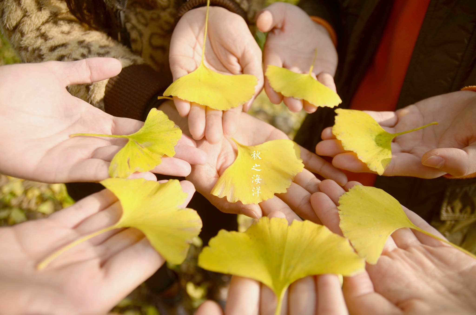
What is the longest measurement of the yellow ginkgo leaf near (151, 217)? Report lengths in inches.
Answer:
4.5 inches
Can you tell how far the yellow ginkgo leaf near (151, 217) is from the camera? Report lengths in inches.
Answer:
8.8 inches
